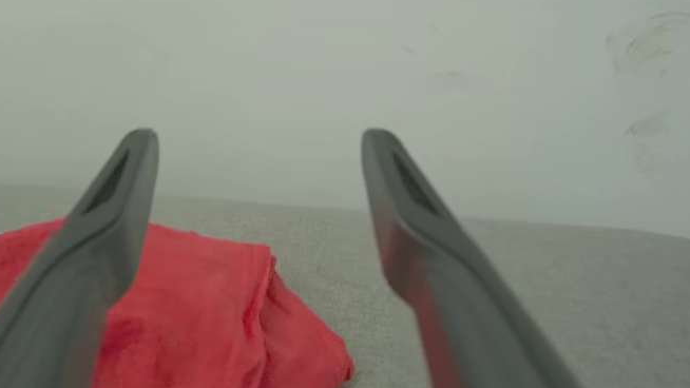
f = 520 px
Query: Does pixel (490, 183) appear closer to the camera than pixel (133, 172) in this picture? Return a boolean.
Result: false
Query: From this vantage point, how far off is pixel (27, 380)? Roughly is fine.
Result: 6cm
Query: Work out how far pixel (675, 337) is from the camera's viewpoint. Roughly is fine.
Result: 35cm
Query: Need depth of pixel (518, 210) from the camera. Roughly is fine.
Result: 66cm
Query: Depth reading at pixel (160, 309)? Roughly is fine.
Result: 22cm
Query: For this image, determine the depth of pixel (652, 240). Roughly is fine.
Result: 47cm
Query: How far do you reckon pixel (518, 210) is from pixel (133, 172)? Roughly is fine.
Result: 62cm
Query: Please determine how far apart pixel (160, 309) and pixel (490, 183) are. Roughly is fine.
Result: 50cm
